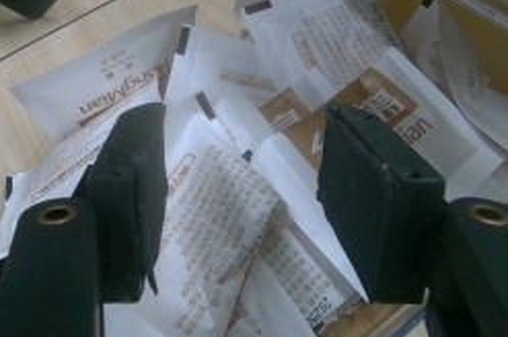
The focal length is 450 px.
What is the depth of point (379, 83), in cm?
14.4
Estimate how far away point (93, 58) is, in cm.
15.1
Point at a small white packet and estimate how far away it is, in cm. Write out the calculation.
Location: (83, 85)
Edges: (32, 115), (175, 44)
Size in the image = sqrt((175 - 32)**2 + (115 - 44)**2) = 160 px
Actual size ~ 5.6 cm
Depth = focal length * actual size / size in the image = 450 * 5.6 / 160 = 15.8 cm
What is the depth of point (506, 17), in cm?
10.1
